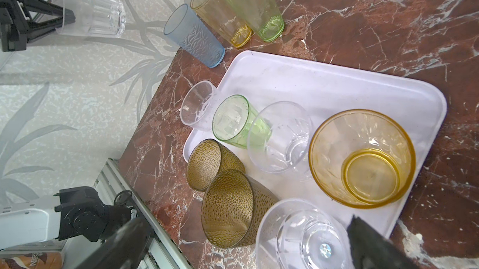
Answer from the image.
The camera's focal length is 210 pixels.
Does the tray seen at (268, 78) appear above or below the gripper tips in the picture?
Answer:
above
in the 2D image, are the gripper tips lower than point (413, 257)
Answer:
no
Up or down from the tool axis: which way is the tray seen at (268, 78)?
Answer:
down
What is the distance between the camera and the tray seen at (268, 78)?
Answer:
41.5 cm
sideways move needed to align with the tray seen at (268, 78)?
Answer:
4.5 cm right
